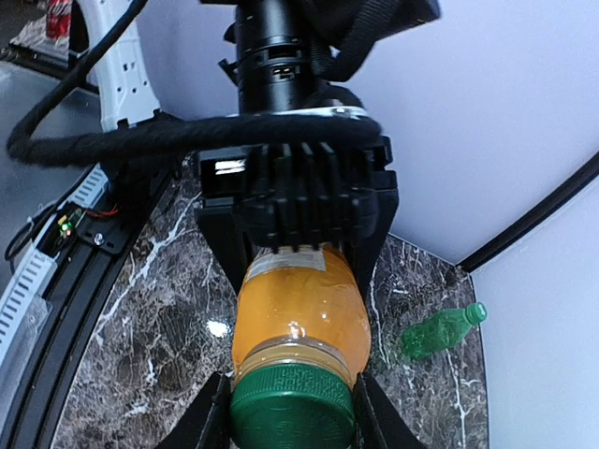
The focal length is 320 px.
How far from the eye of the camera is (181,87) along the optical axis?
0.528 metres

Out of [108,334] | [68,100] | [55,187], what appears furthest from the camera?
[68,100]

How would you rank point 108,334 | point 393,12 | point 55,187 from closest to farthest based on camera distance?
point 393,12 → point 108,334 → point 55,187

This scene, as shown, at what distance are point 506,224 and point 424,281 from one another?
266mm

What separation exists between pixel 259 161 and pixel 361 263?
9.5 cm

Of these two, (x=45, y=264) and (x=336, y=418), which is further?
(x=45, y=264)

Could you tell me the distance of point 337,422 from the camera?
0.076 metres

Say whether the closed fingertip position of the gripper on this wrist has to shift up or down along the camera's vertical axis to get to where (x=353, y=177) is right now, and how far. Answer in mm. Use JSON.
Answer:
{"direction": "up", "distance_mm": 65}

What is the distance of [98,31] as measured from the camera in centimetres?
26.0

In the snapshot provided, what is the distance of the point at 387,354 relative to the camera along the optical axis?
0.478 m

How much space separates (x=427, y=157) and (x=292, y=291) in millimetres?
531

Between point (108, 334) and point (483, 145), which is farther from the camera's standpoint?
point (483, 145)

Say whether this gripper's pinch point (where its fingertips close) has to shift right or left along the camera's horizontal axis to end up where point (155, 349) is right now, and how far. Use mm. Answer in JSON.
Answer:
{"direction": "left", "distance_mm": 161}

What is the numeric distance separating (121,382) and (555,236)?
32.42 inches

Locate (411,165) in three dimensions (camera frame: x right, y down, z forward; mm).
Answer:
(229, -115, 574)

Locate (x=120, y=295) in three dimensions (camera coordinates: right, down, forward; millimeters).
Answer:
(-213, 87, 356)

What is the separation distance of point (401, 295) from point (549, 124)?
17.42 inches

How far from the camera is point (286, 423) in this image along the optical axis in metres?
0.075

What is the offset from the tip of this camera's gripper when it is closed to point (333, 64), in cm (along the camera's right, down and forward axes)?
(1.9, -12.3, 3.5)

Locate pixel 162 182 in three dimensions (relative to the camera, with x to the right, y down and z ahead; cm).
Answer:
(-20.1, -6.7, 47.3)

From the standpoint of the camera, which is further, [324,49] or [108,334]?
[108,334]

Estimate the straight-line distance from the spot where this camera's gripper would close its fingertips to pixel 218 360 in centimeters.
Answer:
31.0

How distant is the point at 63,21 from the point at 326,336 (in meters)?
0.839

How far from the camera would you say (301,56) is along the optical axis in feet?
0.514

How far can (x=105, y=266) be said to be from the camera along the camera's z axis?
36.5cm

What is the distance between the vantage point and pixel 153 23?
434 mm

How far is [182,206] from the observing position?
47.3 cm
